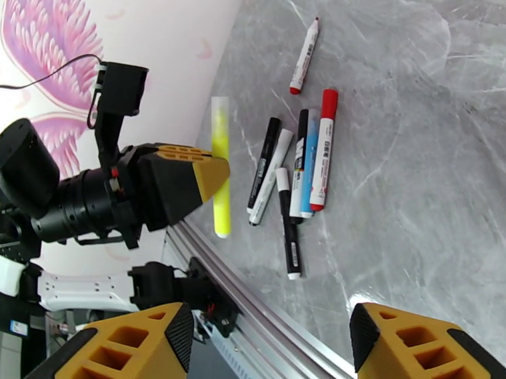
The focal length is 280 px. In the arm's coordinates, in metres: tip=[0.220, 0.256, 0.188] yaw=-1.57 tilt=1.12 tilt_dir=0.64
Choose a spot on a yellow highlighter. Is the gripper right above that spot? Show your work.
Yellow highlighter: pixel (219, 102)
Where the gripper would land: (437, 277)
Gap right in the image ≈ -0.103 m
Gap up in the image ≈ 0.153 m
Image right, in the arm's axes = (cos(yaw), sin(yaw)) = (cos(-1.57), sin(-1.57)) = (0.001, -1.000)
Image up, in the arm's axes = (-sin(yaw), cos(yaw)) = (1.000, 0.001)
Move = gap right · image right + gap up · image up = -0.103 · (0.001, -1.000) + 0.153 · (1.000, 0.001) = (0.153, 0.103) m
Target = tip + move = (0.220, 0.256) + (0.153, 0.103) = (0.373, 0.359) m
Length of the move = √(0.153² + 0.103²) = 0.184 m
Lined up (within 0.02 m)? 0.184 ≥ 0.02, so no
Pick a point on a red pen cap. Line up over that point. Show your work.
Red pen cap: pixel (330, 96)
Where the gripper would land: (437, 277)
Gap right in the image ≈ -0.089 m
Gap up in the image ≈ 0.214 m
Image right, in the arm's axes = (cos(yaw), sin(yaw)) = (cos(-1.57), sin(-1.57)) = (0.001, -1.000)
Image up, in the arm's axes = (-sin(yaw), cos(yaw)) = (1.000, 0.001)
Move = gap right · image right + gap up · image up = -0.089 · (0.001, -1.000) + 0.214 · (1.000, 0.001) = (0.214, 0.089) m
Target = tip + move = (0.220, 0.256) + (0.214, 0.089) = (0.434, 0.345) m
Length of the move = √(0.214² + 0.089²) = 0.232 m
Lined up to begin with (within 0.02 m)? 0.232 ≥ 0.02, so no
